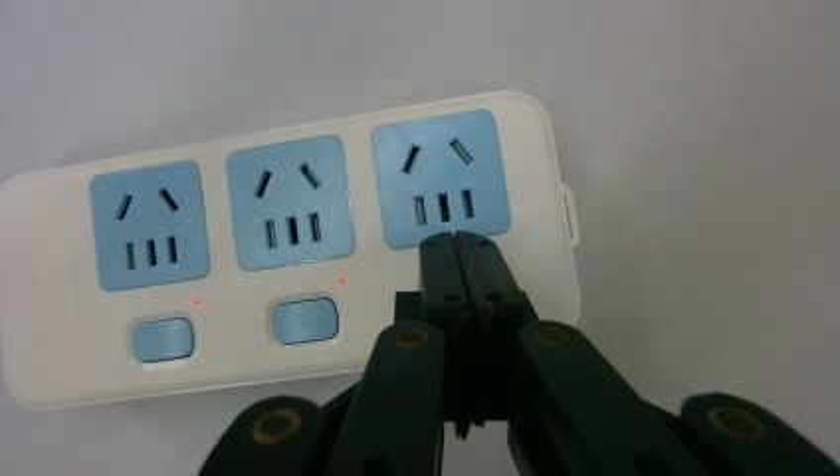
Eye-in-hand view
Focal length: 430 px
Operator: If the robot collected items in top-down order as shown in the photo, which of the white power strip or the socket would be collected later? Answer in JSON.
Robot: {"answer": "the white power strip"}
Operator: Would the test x > width / 2 evaluate to true for the white power strip? Answer in JSON.
Robot: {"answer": "no"}
Operator: Would a leftward swipe starting at the socket, as seen by the camera, head toward the white power strip? Answer in JSON.
Robot: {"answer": "yes"}
